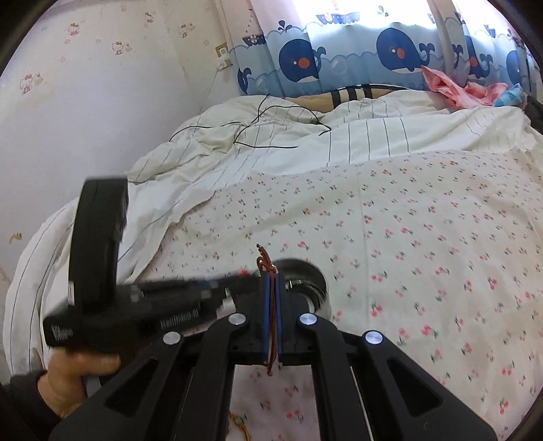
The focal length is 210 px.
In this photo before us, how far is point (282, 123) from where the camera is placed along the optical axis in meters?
0.774

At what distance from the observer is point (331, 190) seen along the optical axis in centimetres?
36.0

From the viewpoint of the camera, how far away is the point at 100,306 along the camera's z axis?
77 mm

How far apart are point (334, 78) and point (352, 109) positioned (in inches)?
9.15

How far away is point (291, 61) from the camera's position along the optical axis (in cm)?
73.3

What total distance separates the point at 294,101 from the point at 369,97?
33.8 centimetres

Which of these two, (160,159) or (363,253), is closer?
(363,253)

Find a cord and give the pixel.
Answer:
(273, 317)

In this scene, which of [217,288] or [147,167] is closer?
[217,288]

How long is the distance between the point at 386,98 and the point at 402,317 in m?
0.818

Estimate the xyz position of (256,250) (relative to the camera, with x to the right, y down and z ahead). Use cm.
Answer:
(-2.6, 3.6, 33.2)

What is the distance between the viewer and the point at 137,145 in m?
0.723

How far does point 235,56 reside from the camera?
2.455 ft

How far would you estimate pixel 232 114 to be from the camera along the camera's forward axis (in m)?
0.805

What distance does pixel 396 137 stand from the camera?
444 millimetres

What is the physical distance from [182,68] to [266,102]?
0.606m

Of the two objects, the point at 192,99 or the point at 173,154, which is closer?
the point at 173,154

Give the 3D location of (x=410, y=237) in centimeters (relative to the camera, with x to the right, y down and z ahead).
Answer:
(18.6, 1.3, 23.6)
